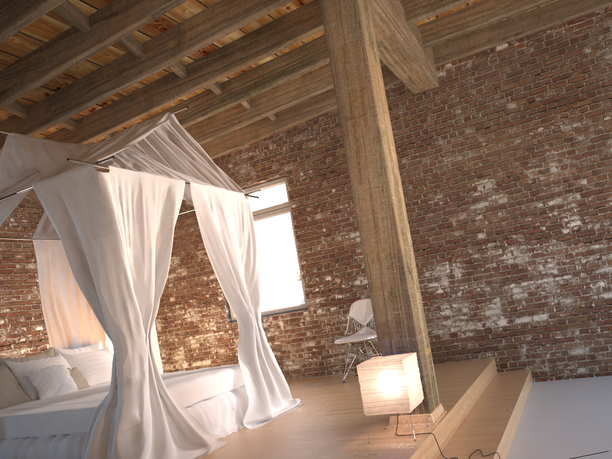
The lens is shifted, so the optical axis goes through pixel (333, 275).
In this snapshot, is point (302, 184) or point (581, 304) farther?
point (302, 184)

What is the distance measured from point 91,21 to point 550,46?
176 inches

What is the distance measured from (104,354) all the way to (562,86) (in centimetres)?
564

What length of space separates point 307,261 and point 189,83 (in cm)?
259

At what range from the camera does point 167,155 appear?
4.78m

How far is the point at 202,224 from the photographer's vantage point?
448 cm

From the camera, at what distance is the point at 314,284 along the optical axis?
6.81 meters

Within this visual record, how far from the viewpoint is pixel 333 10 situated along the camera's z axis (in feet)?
12.3

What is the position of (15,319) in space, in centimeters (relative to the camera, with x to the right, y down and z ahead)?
(-388, 54, 647)

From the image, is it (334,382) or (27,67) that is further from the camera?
(334,382)

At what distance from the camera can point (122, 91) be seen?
556 centimetres

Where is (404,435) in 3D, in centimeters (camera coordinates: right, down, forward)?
(47, 102, 335)

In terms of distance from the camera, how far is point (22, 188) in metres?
4.75

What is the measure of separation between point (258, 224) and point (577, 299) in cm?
410

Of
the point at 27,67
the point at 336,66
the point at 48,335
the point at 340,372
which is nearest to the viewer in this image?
the point at 336,66

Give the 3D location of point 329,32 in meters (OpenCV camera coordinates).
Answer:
(-0.03, -1.74, 3.77)

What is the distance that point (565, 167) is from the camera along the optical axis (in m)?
5.54

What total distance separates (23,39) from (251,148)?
316cm

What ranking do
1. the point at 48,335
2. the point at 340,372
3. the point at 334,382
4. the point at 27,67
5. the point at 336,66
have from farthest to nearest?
1. the point at 340,372
2. the point at 334,382
3. the point at 48,335
4. the point at 27,67
5. the point at 336,66

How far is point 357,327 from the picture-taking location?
636cm

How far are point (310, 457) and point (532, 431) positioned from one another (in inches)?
71.5

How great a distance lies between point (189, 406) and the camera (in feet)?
13.6

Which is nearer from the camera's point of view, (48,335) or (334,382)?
(48,335)
